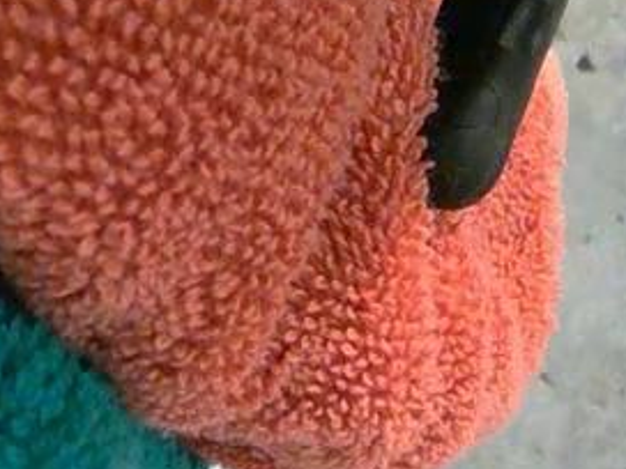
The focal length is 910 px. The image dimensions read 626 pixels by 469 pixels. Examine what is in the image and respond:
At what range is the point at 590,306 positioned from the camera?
0.521 metres

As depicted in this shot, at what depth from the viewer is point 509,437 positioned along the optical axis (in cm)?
53.6

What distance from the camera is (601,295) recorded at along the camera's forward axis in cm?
51.9

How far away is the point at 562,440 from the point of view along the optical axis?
0.537 metres

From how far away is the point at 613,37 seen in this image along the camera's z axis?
491 mm

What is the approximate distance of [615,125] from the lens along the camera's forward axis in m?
0.500
